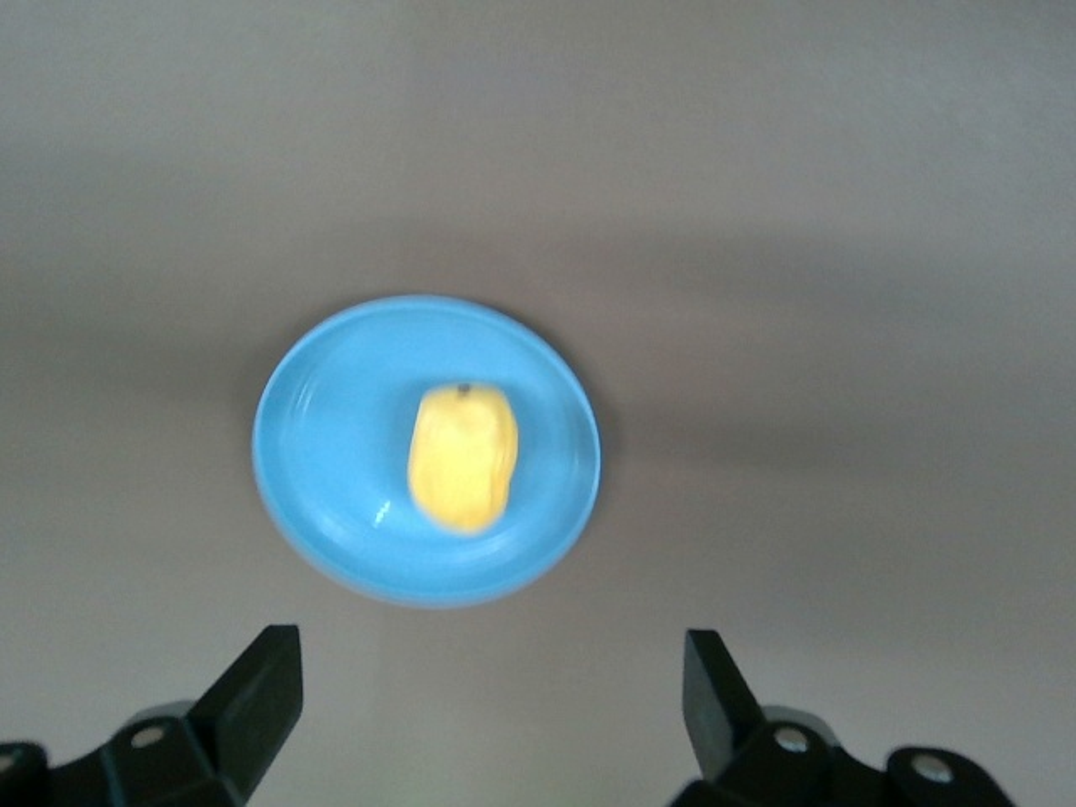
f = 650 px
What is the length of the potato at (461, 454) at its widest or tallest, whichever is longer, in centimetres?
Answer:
That's around 8.5 cm.
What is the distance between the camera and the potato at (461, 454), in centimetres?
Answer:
Depth: 35.1 cm.
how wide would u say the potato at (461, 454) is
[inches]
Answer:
2.3 in
